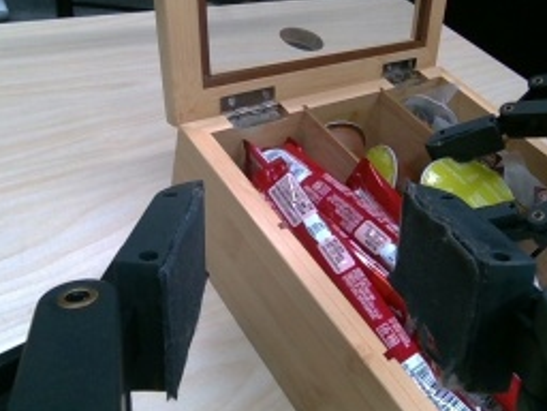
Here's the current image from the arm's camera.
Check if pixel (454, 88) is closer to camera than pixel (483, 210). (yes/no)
no
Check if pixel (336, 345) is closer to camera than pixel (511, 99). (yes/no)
yes
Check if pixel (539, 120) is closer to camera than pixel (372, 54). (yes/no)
yes
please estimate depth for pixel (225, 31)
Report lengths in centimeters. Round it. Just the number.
25
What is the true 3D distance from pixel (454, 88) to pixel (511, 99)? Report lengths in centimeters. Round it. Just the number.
22
